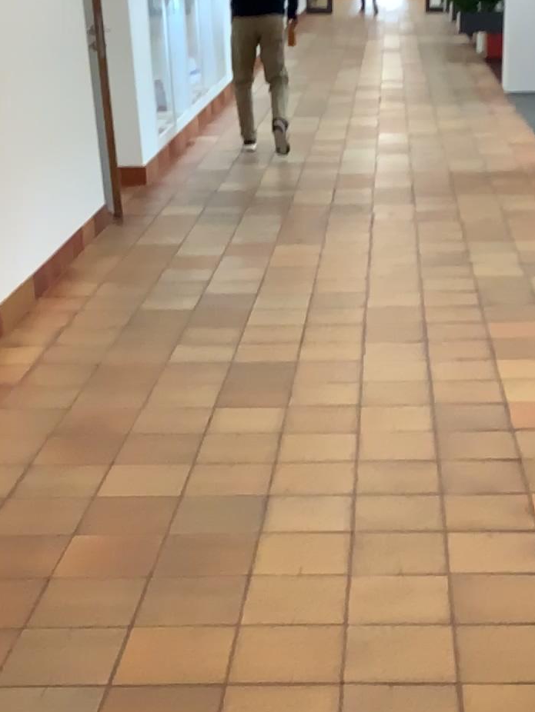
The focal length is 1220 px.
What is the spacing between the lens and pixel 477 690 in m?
2.50

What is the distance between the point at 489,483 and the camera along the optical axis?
11.5 ft

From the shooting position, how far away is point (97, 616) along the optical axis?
9.52ft

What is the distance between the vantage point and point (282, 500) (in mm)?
3468

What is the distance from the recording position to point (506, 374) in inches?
174

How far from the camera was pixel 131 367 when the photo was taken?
467 cm

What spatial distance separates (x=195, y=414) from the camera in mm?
4178

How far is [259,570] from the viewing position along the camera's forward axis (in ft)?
10.1
